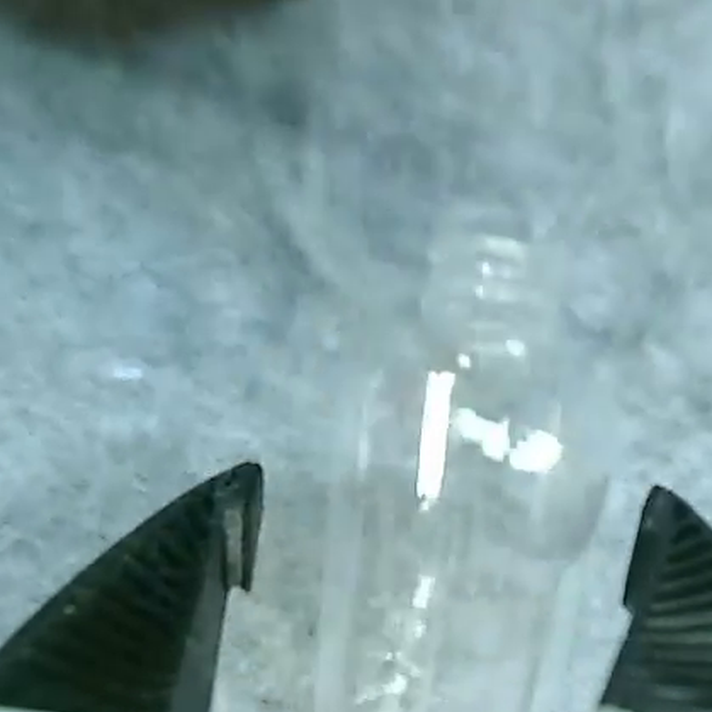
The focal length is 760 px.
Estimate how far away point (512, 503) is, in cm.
14.2
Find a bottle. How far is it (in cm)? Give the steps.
Position in the image: (466, 512)
Opposite edges: (355, 468), (592, 530)
Size in the image = sqrt((592 - 355)**2 + (530 - 468)**2) = 245 px
Actual size ~ 4.7 cm
Distance = focal length * actual size / size in the image = 760 * 4.7 / 245 = 14.6 cm
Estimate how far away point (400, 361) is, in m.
0.133
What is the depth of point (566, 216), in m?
0.122
